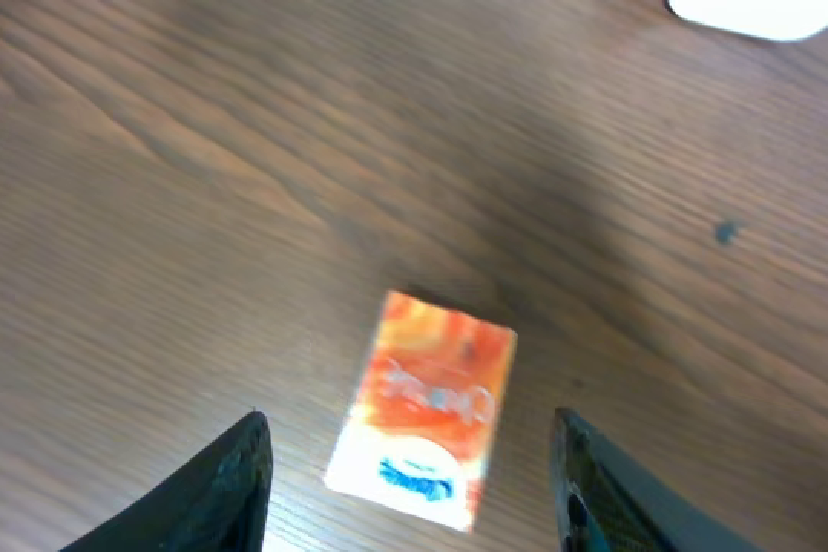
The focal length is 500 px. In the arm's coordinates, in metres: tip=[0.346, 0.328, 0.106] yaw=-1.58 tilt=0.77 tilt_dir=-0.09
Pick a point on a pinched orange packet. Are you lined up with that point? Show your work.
Pinched orange packet: at (410, 462)
Where the gripper would land if lowered straight down: (384, 453)
Offset right in the picture ≈ 0.009 m
Offset up in the picture ≈ -0.003 m
Picture right, in the arm's axes = (cos(yaw), sin(yaw)) = (cos(-1.58), sin(-1.58)) = (-0.009, -1.000)
Picture up, in the arm's axes = (-sin(yaw), cos(yaw)) = (1.000, -0.009)
Move = offset right × picture right + offset up × picture up = 0.009 × (-0.009, -1.000) + (-0.003) × (1.000, -0.009) = (-0.003, -0.009) m
New position = tip + move = (0.346, 0.328) + (-0.003, -0.009) = (0.343, 0.319) m
Length of the move = √((-0.003)² + (-0.009)²) = 0.009 m
Lined up (within 0.02 m)? 0.009 < 0.02, so yes
